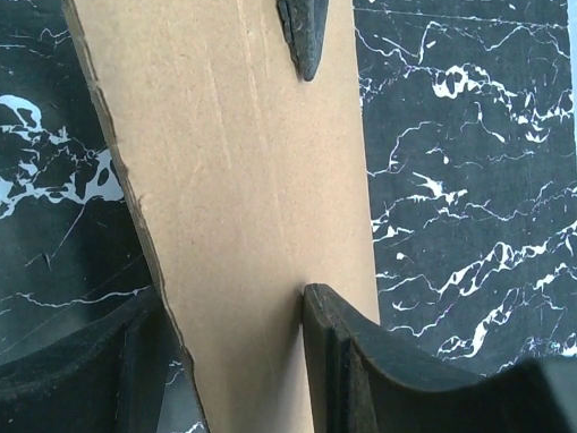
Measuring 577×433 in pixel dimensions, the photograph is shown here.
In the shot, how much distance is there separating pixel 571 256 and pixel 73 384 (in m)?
0.520

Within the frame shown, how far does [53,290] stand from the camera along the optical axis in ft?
0.718

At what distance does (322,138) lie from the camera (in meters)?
0.158

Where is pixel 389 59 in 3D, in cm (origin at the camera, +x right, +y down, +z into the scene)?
(7.4, -11.5, 33.9)

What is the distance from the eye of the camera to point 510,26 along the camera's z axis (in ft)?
1.362

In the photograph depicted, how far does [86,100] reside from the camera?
0.229 meters

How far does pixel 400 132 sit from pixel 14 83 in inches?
10.07

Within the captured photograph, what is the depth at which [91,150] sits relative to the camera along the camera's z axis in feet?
0.753

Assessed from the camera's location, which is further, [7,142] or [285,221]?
[7,142]

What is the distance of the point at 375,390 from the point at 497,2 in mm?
431

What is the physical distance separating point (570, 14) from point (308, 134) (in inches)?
17.78

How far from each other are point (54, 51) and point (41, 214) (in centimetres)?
8.3

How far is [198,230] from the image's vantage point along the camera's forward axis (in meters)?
0.107

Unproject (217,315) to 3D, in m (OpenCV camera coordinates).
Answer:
(-0.018, 0.026, 0.113)

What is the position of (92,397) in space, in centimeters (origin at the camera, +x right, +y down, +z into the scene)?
(-3.4, 3.1, 7.2)

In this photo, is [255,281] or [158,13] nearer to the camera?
[158,13]

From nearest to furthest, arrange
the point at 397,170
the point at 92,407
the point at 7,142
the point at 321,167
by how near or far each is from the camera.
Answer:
the point at 92,407, the point at 321,167, the point at 7,142, the point at 397,170

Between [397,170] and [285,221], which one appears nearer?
[285,221]

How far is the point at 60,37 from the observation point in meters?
0.222

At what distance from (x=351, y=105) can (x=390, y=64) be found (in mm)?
181

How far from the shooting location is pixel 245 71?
0.387 feet

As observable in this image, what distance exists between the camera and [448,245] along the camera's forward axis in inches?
14.70

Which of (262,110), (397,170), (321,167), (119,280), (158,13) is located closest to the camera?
(158,13)
